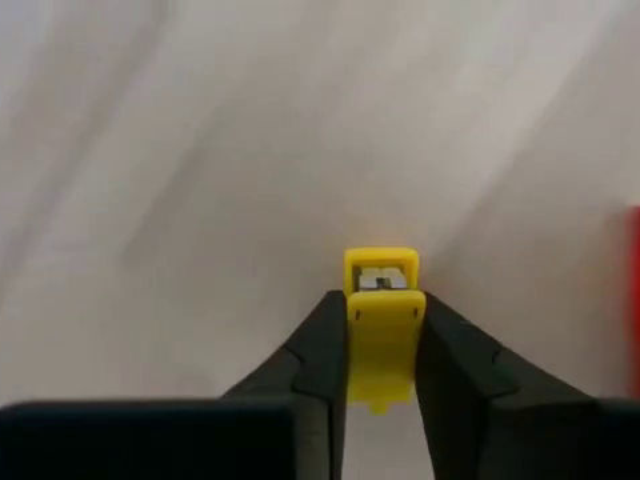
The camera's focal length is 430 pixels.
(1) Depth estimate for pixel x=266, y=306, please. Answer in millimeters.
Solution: About 123 mm
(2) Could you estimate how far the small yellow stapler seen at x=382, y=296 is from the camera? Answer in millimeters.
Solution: About 89 mm
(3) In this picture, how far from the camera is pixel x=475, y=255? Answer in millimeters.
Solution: About 115 mm
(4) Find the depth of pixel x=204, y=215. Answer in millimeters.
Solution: About 122 mm
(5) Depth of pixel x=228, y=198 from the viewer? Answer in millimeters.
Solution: About 121 mm
